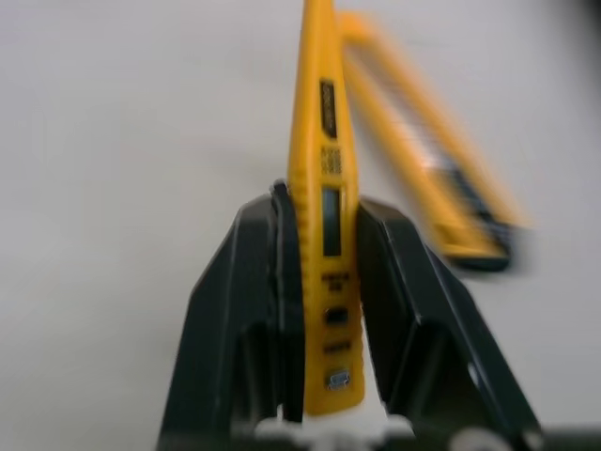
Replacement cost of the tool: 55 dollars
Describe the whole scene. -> A black two-fingered gripper holds a slim yellow-orange pen-like tool with a small dark window and dark markings. Behind it, a blurry yellow-orange and black object lies on a plain pale grey surface.
How much further from the lens than the surface at [346, 356] is the surface at [418, 162] (mm)? -> 71 millimeters
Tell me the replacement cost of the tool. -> The replacement cost of the tool is 55 dollars.
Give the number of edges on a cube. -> 12 edges
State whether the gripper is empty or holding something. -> Holding something
What's the range from the camera to the surface at [446, 232] (mm)? -> 144 millimeters
Is the distance from the camera to the surface at [497, 270] smaller than the distance from the camera to the slim plastic tester pen near [324, 235]? -> no
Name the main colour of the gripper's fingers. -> Black
